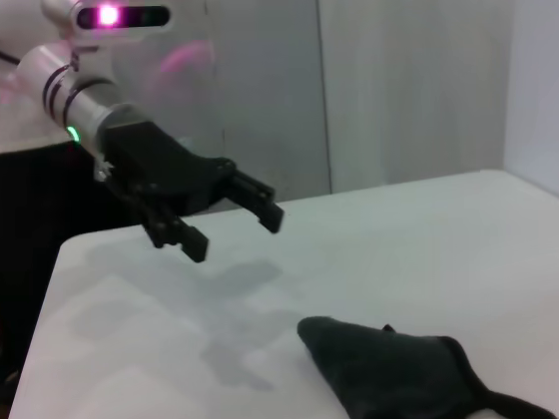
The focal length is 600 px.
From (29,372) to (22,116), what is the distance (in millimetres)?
864

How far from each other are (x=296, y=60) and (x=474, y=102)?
30.95 inches

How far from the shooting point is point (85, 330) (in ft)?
1.784

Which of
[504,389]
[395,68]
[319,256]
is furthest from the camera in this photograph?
[395,68]

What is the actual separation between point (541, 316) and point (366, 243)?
0.203m

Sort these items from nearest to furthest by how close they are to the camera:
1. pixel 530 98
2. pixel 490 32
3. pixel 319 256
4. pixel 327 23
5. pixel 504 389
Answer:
1. pixel 504 389
2. pixel 319 256
3. pixel 530 98
4. pixel 490 32
5. pixel 327 23

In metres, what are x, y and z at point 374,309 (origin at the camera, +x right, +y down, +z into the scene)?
(0.085, 0.090, 0.536)

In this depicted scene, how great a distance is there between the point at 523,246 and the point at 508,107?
25.6 cm

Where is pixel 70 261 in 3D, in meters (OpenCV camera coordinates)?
(-0.230, 0.058, 0.676)

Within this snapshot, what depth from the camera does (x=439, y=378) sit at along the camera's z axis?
16.20 inches

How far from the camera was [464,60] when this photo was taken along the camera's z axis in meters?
1.113

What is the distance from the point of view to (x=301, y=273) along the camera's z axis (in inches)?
23.92

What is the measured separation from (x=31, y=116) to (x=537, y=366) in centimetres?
109.5

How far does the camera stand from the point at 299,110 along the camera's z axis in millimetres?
1855

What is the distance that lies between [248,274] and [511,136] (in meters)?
0.426

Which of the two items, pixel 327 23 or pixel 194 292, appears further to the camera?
pixel 327 23

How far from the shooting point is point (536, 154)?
76.2cm

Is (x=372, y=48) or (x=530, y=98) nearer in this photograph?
(x=530, y=98)

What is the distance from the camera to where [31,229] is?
4.337 feet

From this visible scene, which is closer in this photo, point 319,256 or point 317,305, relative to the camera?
point 317,305

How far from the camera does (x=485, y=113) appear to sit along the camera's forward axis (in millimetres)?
1081

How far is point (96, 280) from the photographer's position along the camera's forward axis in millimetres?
631

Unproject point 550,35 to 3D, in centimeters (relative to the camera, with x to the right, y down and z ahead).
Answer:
(31.4, -20.2, 70.2)
